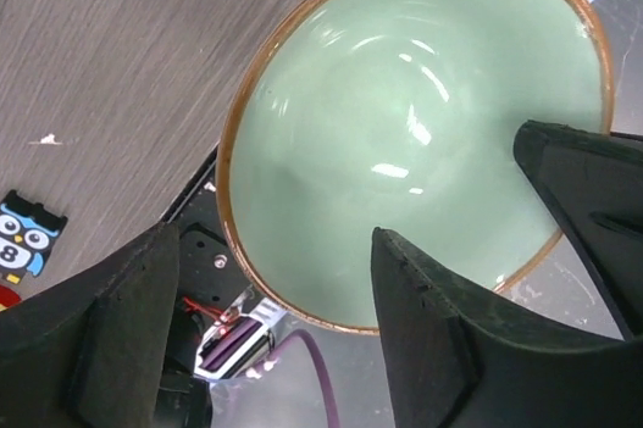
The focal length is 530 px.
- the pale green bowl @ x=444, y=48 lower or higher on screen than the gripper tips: Higher
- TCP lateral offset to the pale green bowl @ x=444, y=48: Right by 53 mm
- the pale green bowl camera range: 162 mm
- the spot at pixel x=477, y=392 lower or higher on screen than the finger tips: Lower
